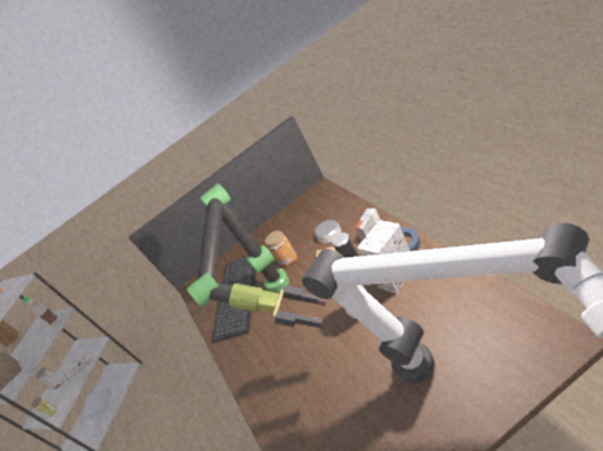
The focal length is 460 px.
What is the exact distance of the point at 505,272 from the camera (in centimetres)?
83.1

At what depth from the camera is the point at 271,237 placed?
1509mm

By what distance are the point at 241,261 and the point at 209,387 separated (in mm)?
1114

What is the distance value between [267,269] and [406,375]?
566 millimetres

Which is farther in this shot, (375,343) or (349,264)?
(375,343)

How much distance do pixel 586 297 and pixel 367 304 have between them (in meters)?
0.385

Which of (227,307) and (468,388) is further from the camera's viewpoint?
(227,307)

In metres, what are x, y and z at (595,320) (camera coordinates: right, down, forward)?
(0.447, 0.146, 0.707)

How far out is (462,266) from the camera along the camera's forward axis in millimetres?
844

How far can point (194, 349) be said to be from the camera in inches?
106.16

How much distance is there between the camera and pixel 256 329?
1386 millimetres

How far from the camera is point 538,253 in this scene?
2.626ft

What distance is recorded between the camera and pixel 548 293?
1999 mm

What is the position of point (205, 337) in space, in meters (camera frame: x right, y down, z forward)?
(-0.313, 0.367, 1.459)

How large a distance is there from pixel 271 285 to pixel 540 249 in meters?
0.839

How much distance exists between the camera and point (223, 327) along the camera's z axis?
1435mm

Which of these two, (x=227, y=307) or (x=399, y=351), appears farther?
(x=227, y=307)

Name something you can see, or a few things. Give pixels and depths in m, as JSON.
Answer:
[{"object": "keyboard", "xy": [228, 316], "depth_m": 1.462}, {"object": "jar", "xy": [280, 249], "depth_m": 1.494}]
